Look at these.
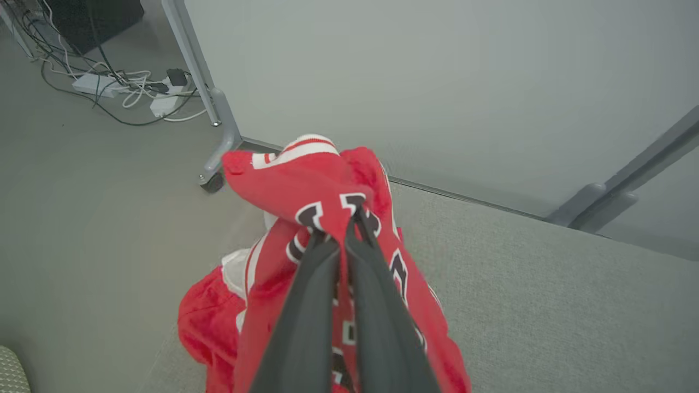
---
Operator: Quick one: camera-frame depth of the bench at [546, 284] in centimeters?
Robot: around 31.3 centimeters
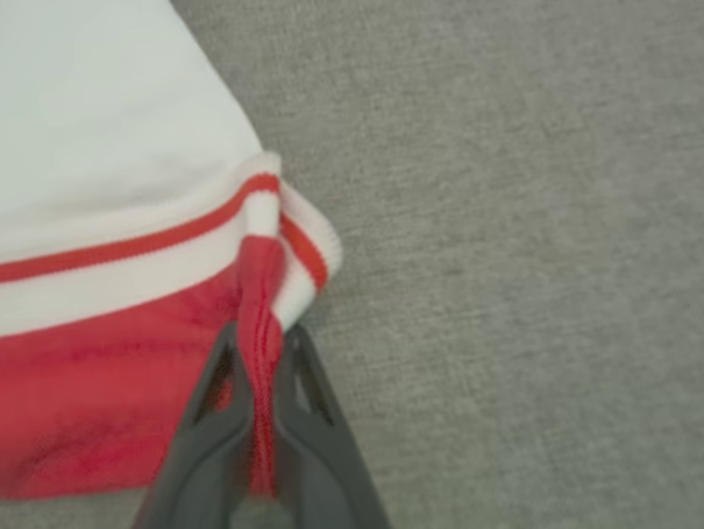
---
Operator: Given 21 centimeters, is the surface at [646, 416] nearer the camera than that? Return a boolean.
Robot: true
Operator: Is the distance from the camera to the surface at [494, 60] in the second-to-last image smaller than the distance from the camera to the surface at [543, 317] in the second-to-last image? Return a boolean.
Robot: false
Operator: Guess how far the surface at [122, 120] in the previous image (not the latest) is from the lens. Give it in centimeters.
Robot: around 101.0 centimeters
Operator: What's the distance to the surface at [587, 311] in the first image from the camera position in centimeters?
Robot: around 28.8 centimeters
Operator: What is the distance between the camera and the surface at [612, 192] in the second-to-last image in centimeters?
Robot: around 55.8 centimeters
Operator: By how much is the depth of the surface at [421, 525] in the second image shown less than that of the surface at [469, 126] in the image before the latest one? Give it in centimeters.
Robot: 46.5 centimeters
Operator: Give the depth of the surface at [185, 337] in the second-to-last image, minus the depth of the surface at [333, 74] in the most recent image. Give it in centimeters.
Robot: 10.5 centimeters
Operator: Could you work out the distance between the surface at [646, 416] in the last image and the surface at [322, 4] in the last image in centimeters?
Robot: around 12.3 centimeters
